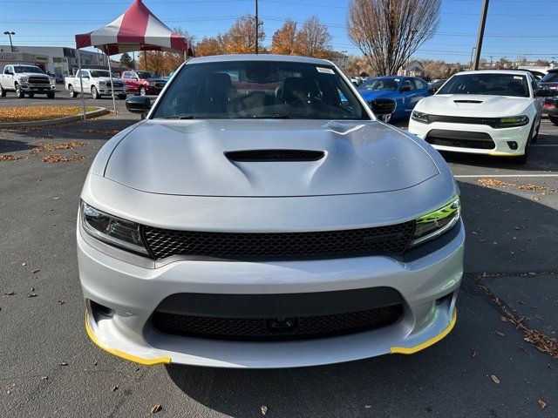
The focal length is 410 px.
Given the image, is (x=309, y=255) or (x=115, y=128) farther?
(x=115, y=128)

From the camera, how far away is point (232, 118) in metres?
2.93

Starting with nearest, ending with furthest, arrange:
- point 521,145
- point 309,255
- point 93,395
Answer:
point 309,255 < point 93,395 < point 521,145

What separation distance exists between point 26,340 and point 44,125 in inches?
441

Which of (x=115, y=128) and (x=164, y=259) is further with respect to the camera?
(x=115, y=128)

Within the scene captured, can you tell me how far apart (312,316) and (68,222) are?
3455mm

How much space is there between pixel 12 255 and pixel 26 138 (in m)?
7.52

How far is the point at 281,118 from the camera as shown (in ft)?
9.68

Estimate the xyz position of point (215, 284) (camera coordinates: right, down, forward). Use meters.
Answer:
(-0.24, 0.29, 1.56)

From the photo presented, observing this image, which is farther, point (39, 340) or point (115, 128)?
point (115, 128)

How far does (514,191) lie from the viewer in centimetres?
561

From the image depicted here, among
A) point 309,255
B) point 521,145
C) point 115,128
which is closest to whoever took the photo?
point 309,255

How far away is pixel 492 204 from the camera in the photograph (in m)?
5.00

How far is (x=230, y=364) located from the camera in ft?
5.42

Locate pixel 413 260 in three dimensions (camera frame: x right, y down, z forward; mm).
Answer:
(576, 222, 1739)

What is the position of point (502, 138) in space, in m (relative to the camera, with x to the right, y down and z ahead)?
(3.61, -1.15, 6.56)

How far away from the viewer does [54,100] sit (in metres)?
24.0

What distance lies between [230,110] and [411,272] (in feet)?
6.30

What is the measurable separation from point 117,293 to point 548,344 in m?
2.37

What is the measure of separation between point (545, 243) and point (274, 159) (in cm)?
315

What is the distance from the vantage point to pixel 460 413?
6.12ft

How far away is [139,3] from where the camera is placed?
48.8ft

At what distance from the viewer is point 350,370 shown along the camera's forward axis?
212cm
